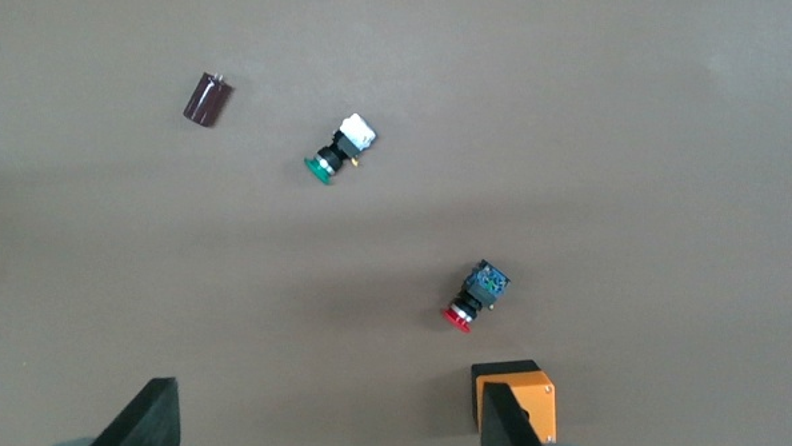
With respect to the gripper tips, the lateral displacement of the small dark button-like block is 15 centimeters left.
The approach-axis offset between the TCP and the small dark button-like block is 40 centimeters.
